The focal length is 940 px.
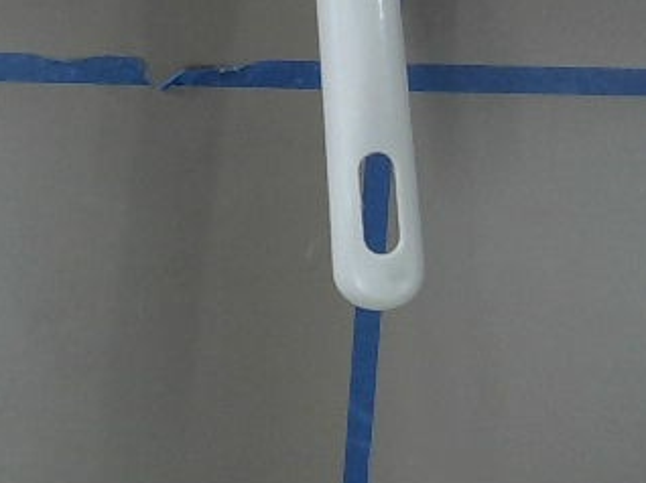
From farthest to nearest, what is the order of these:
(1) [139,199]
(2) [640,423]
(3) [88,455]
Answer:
(2) [640,423], (3) [88,455], (1) [139,199]

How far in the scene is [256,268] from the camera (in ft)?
1.135

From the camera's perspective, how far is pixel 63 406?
0.347 m

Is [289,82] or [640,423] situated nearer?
[289,82]

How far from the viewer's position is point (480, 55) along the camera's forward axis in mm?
339

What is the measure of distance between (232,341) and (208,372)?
15mm

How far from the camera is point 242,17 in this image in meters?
0.322

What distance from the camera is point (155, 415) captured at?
0.354 meters

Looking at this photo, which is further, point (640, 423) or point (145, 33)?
point (640, 423)

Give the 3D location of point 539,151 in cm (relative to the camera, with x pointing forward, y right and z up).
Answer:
(35.2, 7.8, 3.3)

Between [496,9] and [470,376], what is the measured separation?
0.451 ft

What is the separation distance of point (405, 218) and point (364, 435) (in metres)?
0.129

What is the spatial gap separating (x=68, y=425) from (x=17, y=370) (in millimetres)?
29

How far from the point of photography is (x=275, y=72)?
32.8 cm

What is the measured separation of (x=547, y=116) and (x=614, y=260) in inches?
2.44

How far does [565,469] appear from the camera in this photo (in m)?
0.387

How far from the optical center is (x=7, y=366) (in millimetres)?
340

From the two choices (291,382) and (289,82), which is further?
(291,382)

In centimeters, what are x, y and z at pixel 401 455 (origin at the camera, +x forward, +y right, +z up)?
(37.4, 3.0, -8.3)

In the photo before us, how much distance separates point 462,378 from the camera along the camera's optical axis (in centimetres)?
37.0

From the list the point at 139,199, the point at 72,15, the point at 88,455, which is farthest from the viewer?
the point at 88,455

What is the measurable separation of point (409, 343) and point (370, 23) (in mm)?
142

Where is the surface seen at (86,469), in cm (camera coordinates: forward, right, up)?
(35.5, -9.0, -8.7)
